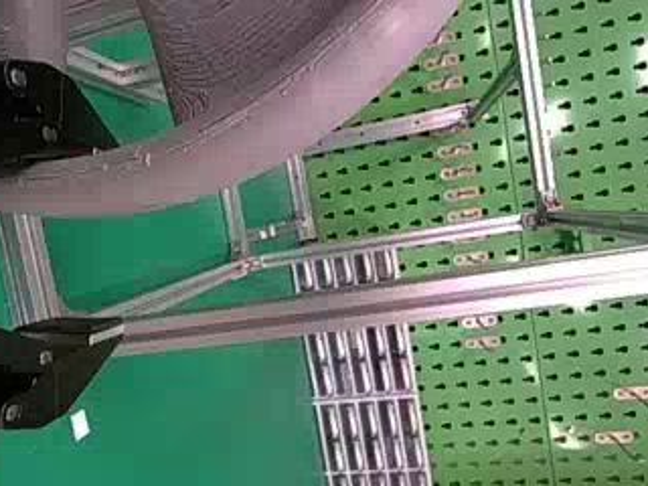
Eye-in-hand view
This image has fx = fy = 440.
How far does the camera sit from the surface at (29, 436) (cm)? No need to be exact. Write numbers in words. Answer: Twenty-seven centimetres.
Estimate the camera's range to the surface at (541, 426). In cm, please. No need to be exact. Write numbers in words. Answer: One hundred three centimetres.
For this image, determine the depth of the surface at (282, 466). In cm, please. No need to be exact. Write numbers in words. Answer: Seventy centimetres.
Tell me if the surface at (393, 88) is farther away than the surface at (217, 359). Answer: Yes.
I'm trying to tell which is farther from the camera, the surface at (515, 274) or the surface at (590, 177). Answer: The surface at (590, 177).
